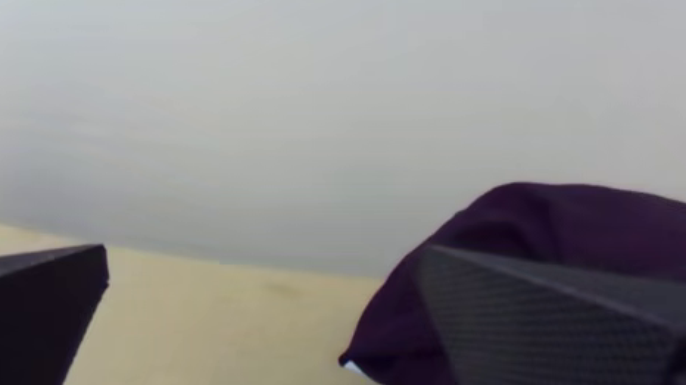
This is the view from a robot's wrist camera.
**Question:** If I'm looking through this camera, how far away is the spot at pixel (205, 294)?
**Answer:** The camera is 45.8 cm from the spot at pixel (205, 294).

**Question:** What's the camera depth reading for the spot at pixel (94, 34)?
**Answer:** The spot at pixel (94, 34) sits about 57.0 cm away.

**Question:** Distance of the spot at pixel (172, 138) from the lens?
**Answer:** The camera is 61.1 cm from the spot at pixel (172, 138).

**Question:** need distance the spot at pixel (205, 294) to the spot at pixel (172, 138)
**Answer:** Somewhere around 24.1 cm.

**Question:** Give me the depth of the spot at pixel (221, 141).
**Answer:** I'd estimate 61.2 cm.

**Question:** How far into the scene is the spot at pixel (96, 193), counting from the camera?
**Answer:** The camera is 63.4 cm from the spot at pixel (96, 193).

**Question:** Find the depth of the spot at pixel (184, 128).
**Answer:** I'd say 60.7 cm.

